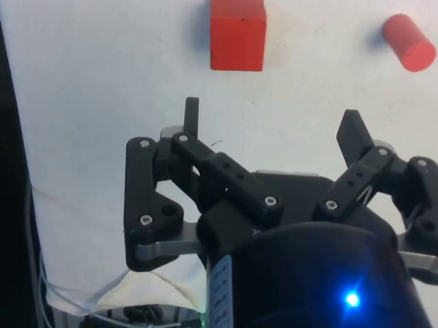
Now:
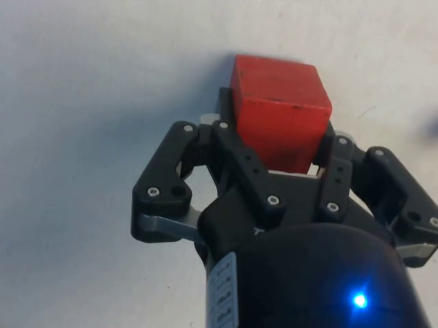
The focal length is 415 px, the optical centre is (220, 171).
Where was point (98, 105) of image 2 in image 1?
[132, 27]
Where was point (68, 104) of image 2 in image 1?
[113, 27]
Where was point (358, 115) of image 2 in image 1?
[314, 31]
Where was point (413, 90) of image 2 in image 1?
[352, 10]
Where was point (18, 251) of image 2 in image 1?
[82, 143]
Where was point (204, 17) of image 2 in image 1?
out of view
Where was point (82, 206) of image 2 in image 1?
[124, 107]
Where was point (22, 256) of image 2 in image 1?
[85, 148]
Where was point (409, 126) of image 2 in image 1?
[354, 39]
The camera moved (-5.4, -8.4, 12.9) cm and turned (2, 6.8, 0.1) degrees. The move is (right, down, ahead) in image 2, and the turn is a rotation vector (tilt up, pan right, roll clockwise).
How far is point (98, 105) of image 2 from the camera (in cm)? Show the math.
Match in image 1: (132, 27)
Lens distortion: small
Corrected for the turn = (132, 27) rotated by (-2, -6.8, -0.1) degrees = (80, 39)
Shift in y = 39 − 105 = -66 px
Pixels from centre = 39 − 171 = -132 px
Depth = (focal length × move down − pixels from centre × move ahead) ÷ shift = (415 × (-8.4) − (-132) × 12.9) ÷ (-66) = (-3486 − (-1702.8)) ÷ (-66) = -1783.2 ÷ (-66) = 27.0 cm
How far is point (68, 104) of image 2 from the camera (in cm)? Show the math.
Match in image 1: (113, 27)
Lens distortion: small
Corrected for the turn = (113, 27) rotated by (-2, -6.8, -0.1) degrees = (60, 38)
Shift in y = 38 − 104 = -66 px
Pixels from centre = 38 − 171 = -133 px
Depth = (focal length × move down − pixels from centre × move ahead) ÷ shift = (415 × (-8.4) − (-133) × 12.9) ÷ (-66) = (-3486 − (-1715.7)) ÷ (-66) = -1770.3 ÷ (-66) = 26.8 cm
